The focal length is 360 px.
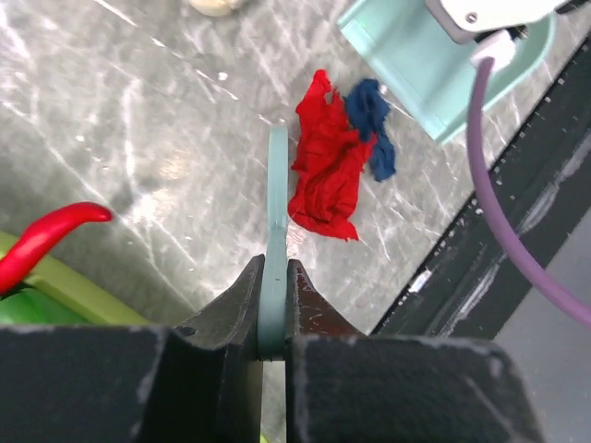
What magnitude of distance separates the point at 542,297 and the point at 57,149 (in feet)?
1.63

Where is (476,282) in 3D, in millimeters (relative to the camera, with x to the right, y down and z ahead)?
(190, 62, 374)

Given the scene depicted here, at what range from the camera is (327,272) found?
1.151 ft

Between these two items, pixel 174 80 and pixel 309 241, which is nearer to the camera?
pixel 174 80

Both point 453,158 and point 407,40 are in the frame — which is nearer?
point 407,40

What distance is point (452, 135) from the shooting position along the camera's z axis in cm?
33.8

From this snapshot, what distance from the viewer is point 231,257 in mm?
334

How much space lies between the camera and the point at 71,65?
0.28 m

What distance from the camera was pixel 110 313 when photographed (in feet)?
0.87

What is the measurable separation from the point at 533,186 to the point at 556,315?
0.15m

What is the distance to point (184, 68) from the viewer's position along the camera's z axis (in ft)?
0.98

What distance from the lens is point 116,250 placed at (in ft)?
1.04

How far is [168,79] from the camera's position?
297mm

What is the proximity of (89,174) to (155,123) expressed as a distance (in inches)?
2.79

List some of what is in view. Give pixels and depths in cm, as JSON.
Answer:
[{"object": "red scrap", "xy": [328, 170], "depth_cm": 31.3}, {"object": "red chili", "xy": [46, 240], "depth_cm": 21.0}, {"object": "scraper", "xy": [275, 212], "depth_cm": 14.3}]

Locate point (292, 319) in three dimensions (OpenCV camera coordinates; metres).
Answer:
(0.000, 0.022, 0.083)

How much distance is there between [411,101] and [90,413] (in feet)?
1.15

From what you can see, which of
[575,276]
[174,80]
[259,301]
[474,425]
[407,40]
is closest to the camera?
[474,425]
